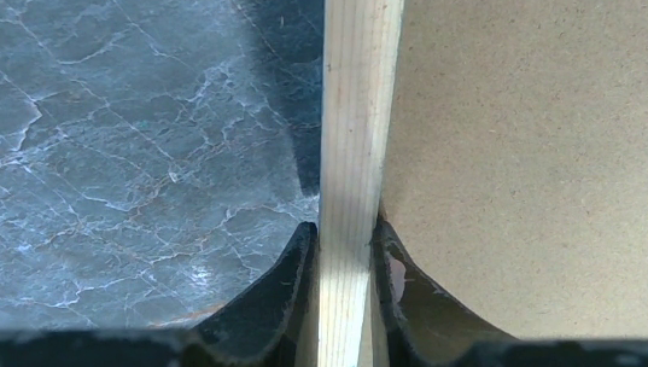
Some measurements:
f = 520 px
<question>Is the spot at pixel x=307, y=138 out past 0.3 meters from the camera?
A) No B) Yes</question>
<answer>A) No</answer>
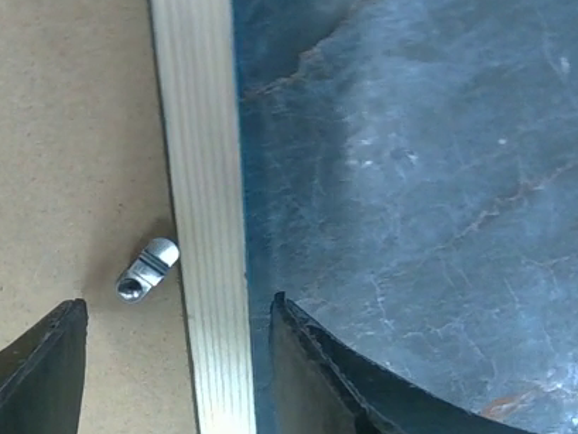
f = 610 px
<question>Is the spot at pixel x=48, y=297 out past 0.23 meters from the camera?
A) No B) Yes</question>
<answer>A) No</answer>
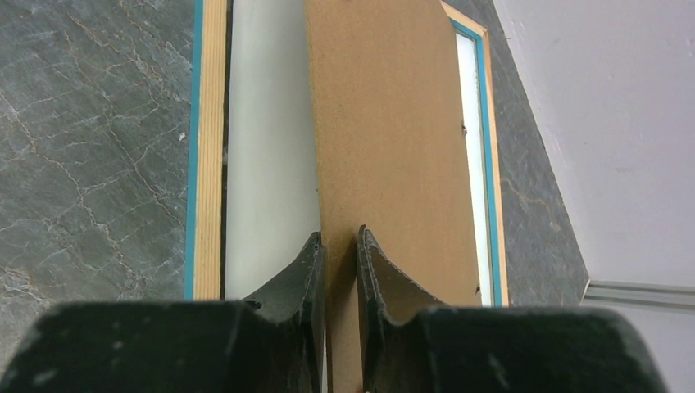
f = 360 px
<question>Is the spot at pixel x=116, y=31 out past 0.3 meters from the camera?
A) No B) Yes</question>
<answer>A) No</answer>
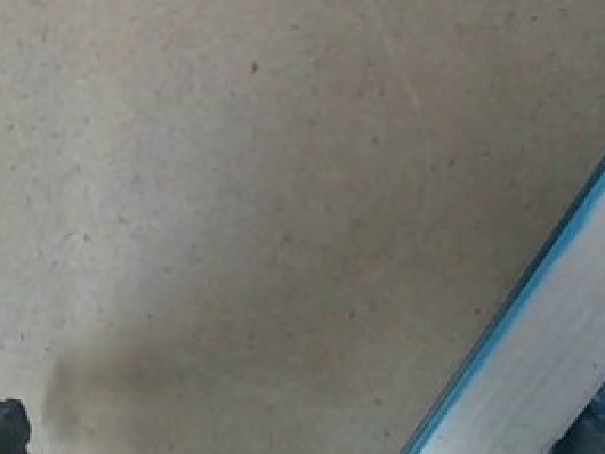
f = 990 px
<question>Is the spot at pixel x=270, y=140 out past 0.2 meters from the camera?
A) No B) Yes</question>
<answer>A) No</answer>
